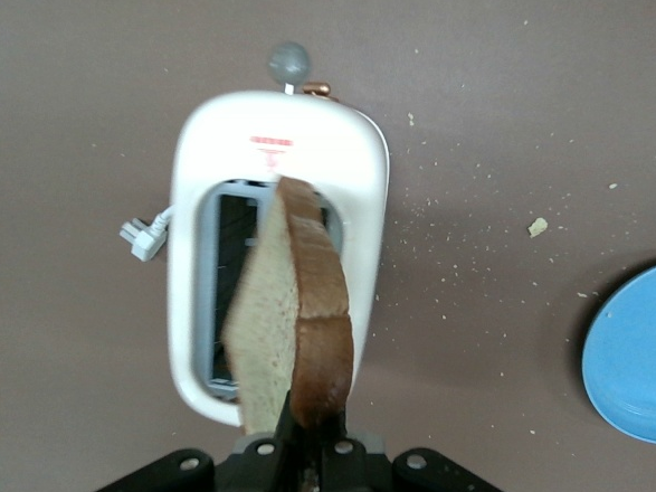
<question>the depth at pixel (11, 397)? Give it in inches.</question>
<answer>19.8</answer>
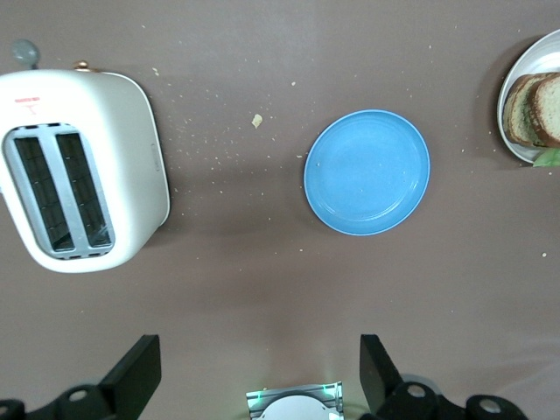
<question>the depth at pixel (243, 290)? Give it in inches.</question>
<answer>23.6</answer>
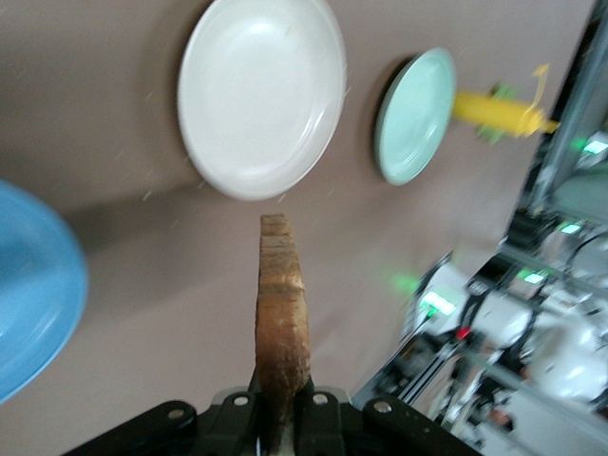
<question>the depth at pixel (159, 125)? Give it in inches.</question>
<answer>12.2</answer>
